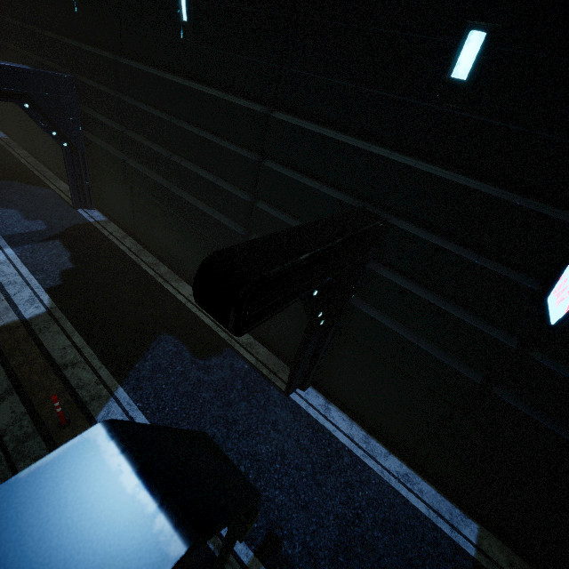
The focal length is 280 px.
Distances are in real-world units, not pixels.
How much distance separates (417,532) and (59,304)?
10250 millimetres

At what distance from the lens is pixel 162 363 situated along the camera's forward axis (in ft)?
23.9

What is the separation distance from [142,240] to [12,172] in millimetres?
8559

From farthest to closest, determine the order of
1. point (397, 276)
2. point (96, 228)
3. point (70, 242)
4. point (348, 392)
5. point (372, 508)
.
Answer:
point (96, 228)
point (70, 242)
point (348, 392)
point (372, 508)
point (397, 276)

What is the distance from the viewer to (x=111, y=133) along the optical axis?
32.0 feet

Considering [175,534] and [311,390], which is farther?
[311,390]

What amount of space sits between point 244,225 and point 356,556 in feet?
23.4

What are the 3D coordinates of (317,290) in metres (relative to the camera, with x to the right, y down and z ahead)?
(0.55, 0.10, 4.68)

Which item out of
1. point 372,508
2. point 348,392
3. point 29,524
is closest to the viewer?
point 29,524

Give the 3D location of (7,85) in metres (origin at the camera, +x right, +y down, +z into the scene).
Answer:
(-8.66, -6.22, 8.90)

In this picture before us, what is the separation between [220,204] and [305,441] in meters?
6.20

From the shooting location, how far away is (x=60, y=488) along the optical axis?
58 cm

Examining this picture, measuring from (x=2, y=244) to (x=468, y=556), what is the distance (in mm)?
15069

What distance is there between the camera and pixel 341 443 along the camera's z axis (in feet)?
22.0

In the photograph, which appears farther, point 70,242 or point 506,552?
point 70,242

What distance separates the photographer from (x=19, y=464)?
16.5 feet

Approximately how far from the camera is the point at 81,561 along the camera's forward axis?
51 centimetres

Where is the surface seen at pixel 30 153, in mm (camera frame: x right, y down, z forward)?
(-14345, -7411, 16078)

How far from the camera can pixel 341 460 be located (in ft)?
20.9

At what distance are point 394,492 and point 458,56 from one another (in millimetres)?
7869

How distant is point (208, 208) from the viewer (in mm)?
8055

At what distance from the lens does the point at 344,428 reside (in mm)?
7004

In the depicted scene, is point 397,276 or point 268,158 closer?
point 397,276
